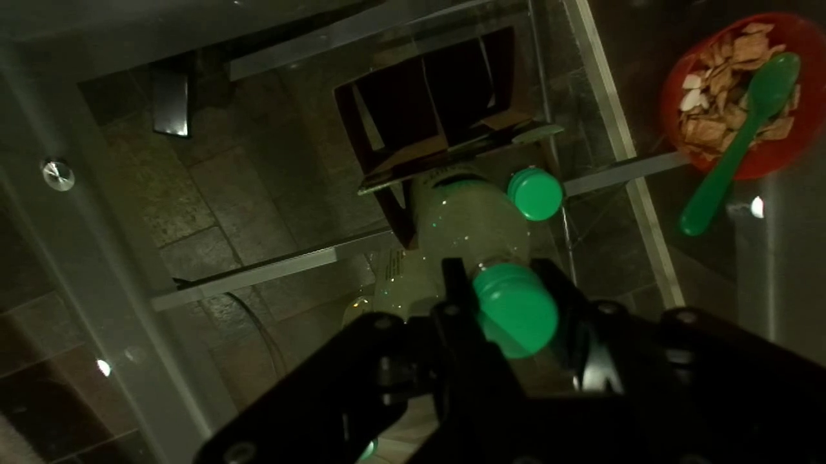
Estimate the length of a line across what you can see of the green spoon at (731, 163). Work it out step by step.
Actual span ≈ 15.6 cm
Opposite edges: (693, 236), (790, 53)
Apparent span = sqrt((790 - 693)^2 + (236 - 53)^2) = 207 px
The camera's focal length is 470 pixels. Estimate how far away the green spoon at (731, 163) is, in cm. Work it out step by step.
Distance from the camera = focal length * actual span / apparent span = 470 * 15.6 / 207 = 35.4 cm
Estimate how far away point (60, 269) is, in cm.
42.7
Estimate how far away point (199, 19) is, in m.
0.37
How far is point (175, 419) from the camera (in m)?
0.49
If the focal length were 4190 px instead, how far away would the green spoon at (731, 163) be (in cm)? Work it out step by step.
Distance from the camera = focal length * actual span / apparent span = 4190 * 15.6 / 207 = 315.8 cm
